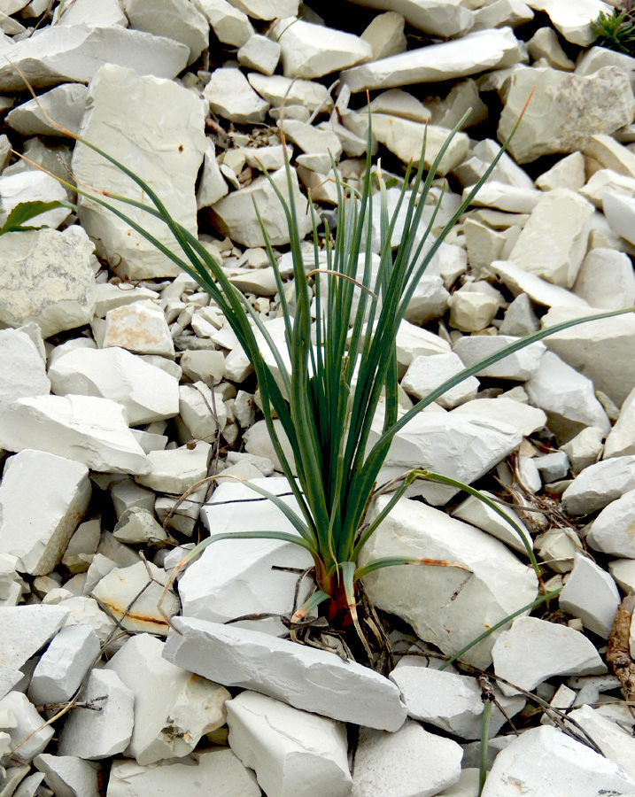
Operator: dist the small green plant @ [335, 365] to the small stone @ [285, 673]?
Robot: 15.0 centimeters
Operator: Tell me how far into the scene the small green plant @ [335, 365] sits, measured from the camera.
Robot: 52.5 centimeters
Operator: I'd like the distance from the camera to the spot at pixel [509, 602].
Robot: 56.8 centimeters
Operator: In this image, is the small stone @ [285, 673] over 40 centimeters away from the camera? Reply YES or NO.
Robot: YES
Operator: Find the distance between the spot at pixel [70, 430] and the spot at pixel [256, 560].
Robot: 13.4 centimeters
